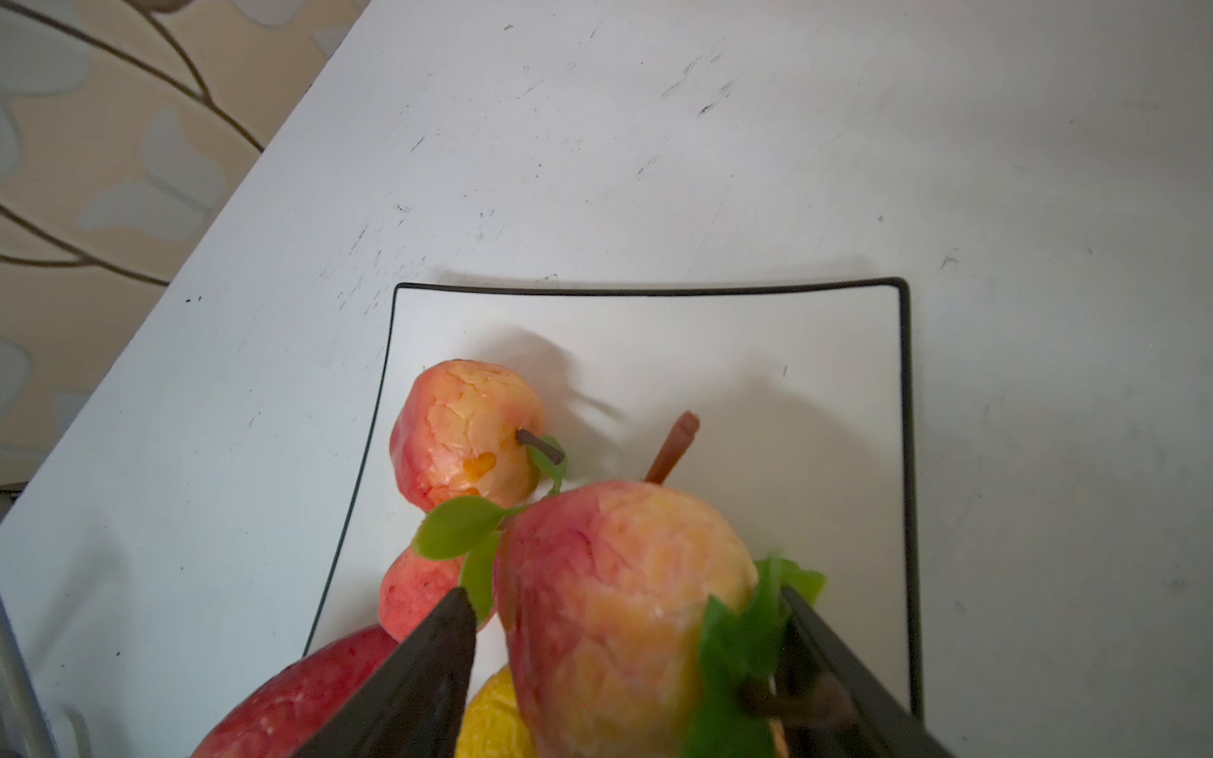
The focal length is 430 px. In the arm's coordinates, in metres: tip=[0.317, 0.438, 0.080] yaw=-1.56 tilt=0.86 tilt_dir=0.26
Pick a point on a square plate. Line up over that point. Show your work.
Square plate: at (785, 364)
Going straight down, the gripper lands at: (613, 612)
Offset right in the picture ≈ 0.050 m
Offset up in the picture ≈ 0.069 m
Picture right, in the arm's axes = (cos(yaw), sin(yaw)) = (cos(-1.56), sin(-1.56)) = (0.011, -1.000)
Picture up, in the arm's axes = (-sin(yaw), cos(yaw)) = (1.000, 0.011)
Move = offset right × picture right + offset up × picture up = 0.050 × (0.011, -1.000) + 0.069 × (1.000, 0.011) = (0.070, -0.049) m
Target = tip + move = (0.317, 0.438) + (0.070, -0.049) = (0.387, 0.389) m
Length of the move = √(0.070² + (-0.049)²) = 0.085 m
Lined up already (within 0.02 m)? 0.085 ≥ 0.02, so no
